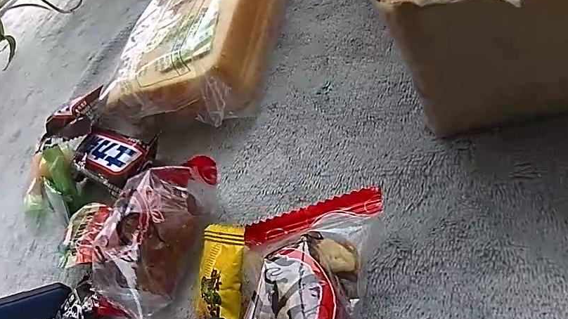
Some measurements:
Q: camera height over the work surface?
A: 13.2 centimetres
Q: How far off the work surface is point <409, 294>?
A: 0.0 centimetres
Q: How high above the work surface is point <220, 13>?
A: 3.1 centimetres
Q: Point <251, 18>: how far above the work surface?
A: 1.8 centimetres
